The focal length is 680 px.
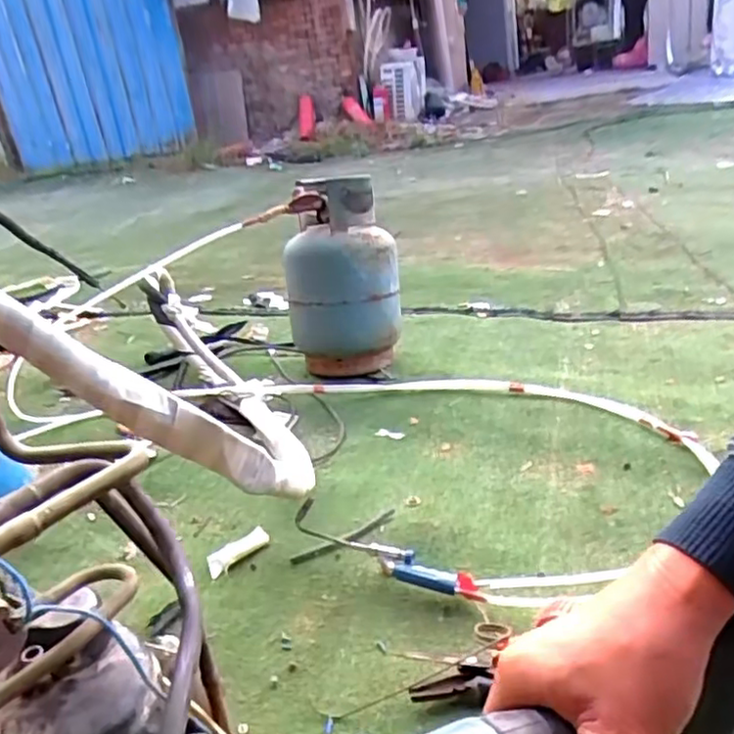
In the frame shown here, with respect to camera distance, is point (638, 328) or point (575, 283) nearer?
point (638, 328)

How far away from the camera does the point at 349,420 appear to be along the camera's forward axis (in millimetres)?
1336

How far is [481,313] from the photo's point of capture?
1.870 metres

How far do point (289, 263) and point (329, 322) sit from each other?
152 mm

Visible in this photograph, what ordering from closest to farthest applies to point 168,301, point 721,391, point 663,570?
point 663,570 < point 721,391 < point 168,301

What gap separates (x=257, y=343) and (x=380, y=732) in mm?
1192

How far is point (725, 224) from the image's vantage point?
247.1cm

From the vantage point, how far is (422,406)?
4.367 ft

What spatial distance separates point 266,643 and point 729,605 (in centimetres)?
62.5

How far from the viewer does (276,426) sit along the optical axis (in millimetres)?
1333

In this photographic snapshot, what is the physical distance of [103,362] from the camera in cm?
68.3

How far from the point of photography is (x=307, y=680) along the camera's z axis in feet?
2.544

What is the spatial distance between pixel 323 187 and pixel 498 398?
0.586m

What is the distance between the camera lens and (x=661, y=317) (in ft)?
5.716

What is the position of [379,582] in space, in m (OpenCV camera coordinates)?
(0.016, 0.283, 0.891)

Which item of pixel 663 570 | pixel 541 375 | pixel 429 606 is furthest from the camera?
pixel 541 375

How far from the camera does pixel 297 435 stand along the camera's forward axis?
1.286 m

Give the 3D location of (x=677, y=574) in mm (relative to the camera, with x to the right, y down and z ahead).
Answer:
(153, 102, 333)

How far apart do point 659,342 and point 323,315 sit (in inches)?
31.44

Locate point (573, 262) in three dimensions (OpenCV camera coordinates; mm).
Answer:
(697, -351, 2287)

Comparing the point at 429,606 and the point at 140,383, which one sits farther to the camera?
the point at 429,606

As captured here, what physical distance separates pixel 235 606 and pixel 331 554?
5.76 inches

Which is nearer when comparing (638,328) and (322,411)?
(322,411)
